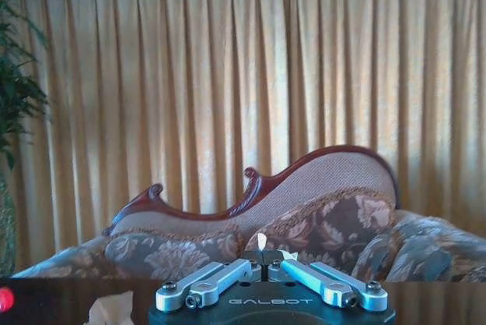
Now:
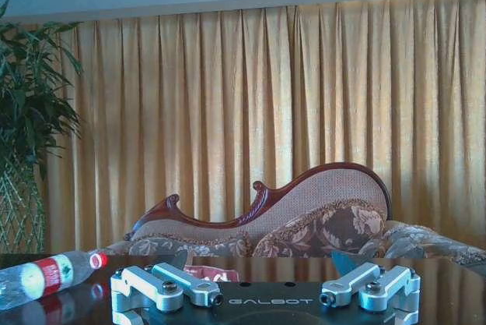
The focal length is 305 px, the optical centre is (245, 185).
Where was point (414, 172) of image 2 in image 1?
[422, 154]
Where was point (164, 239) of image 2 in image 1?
[144, 235]
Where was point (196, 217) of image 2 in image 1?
[184, 207]
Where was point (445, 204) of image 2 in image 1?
[456, 189]
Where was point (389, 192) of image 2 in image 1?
[396, 176]
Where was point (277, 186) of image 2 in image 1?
[272, 173]
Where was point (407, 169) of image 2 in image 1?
[415, 151]
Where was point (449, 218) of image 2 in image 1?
[460, 204]
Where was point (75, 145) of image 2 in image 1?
[49, 130]
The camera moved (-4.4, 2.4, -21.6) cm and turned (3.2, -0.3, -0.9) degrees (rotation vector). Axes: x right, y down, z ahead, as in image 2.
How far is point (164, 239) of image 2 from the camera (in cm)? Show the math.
Same point in image 1: (144, 235)
Lens distortion: small
Corrected for the turn = (144, 235) rotated by (-3.2, 0.3, 0.9) degrees = (144, 251)
Disparity in x = 144 - 164 = -20 px
Pixels from centre = 144 - 245 = -101 px
Depth = (focal length · move right - pixels from centre · move ahead) / disparity = (305 · (-4.4) - (-101) · (-21.6)) / (-20) = (-1342 - 2181.6) / (-20) = -3523.6 / (-20) = 176.2 cm
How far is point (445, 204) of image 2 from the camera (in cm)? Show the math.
Same point in image 1: (456, 189)
Lens distortion: small
Corrected for the turn = (456, 189) rotated by (-3.2, 0.3, 0.9) degrees = (459, 209)
Disparity in x = 459 - 445 = 14 px
Pixels from centre = 459 - 245 = 214 px
Depth = (focal length · move right - pixels from centre · move ahead) / disparity = (305 · (-4.4) - 214 · (-21.6)) / 14 = (-1342 - (-4622.4)) / 14 = 3280.4 / 14 = 234.3 cm
